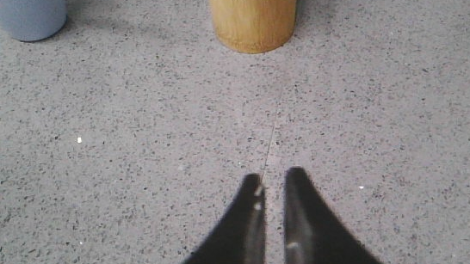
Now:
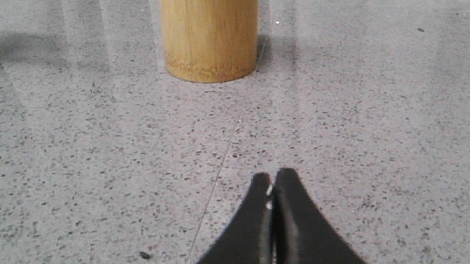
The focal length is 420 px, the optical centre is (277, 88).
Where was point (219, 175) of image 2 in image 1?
[266, 163]
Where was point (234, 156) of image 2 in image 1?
[277, 142]
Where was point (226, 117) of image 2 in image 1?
[270, 98]
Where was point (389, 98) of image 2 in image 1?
[411, 72]
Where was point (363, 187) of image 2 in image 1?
[375, 178]
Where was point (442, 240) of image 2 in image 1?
[427, 229]
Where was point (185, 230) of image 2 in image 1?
hidden
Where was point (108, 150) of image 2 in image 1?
[182, 135]
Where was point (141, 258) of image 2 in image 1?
hidden
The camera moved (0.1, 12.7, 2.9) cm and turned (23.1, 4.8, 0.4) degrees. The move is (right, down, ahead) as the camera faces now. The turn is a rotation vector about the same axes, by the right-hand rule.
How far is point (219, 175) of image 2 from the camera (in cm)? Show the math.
Same point in image 1: (266, 163)
Lens distortion: small
Without the rotation = (266, 163) rotated by (-23.1, -4.8, -0.4) degrees = (226, 365)
Disparity in y = 365 - 175 = 190 px
Pixels from centre = 365 - 88 = 277 px
Depth = (focal length · move down - pixels from centre · move ahead) / disparity = (420 · 12.7 - 277 · 2.9) / 190 = (5334 - 803.3) / 190 = 4530.7 / 190 = 23.8 cm
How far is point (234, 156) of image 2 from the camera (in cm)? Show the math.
Same point in image 1: (277, 142)
Lens distortion: small
Without the rotation = (277, 142) rotated by (-23.1, -4.8, -0.4) degrees = (240, 336)
Disparity in y = 336 - 156 = 180 px
Pixels from centre = 336 - 88 = 248 px
Depth = (focal length · move down - pixels from centre · move ahead) / disparity = (420 · 12.7 - 248 · 2.9) / 180 = (5334 - 719.2) / 180 = 4614.8 / 180 = 25.6 cm
